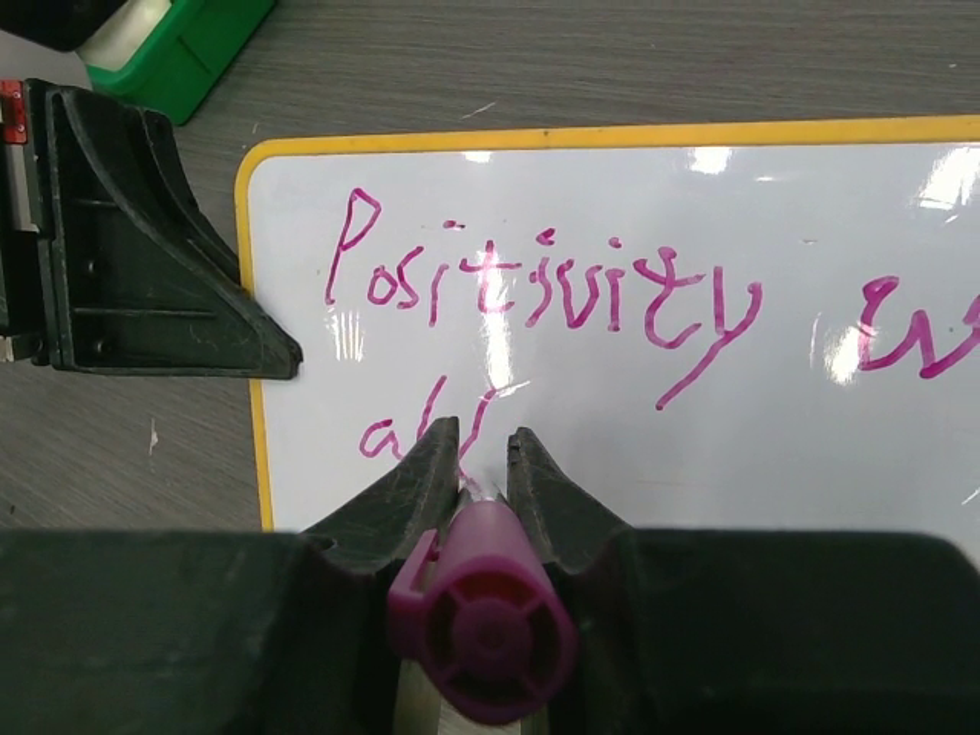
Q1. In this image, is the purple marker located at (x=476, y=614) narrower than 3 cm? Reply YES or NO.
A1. YES

